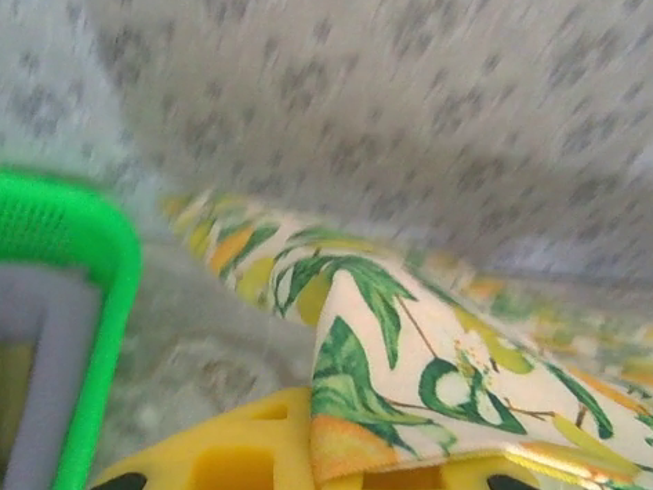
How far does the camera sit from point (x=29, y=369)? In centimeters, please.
Around 38.9cm.
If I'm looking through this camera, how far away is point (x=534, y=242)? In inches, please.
Around 22.7in.
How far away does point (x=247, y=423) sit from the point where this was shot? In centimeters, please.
Around 7.7cm.
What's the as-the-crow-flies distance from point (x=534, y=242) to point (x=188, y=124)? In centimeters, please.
Around 38.1cm.
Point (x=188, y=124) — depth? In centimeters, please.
Around 38.7cm.
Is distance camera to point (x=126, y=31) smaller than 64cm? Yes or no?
Yes.
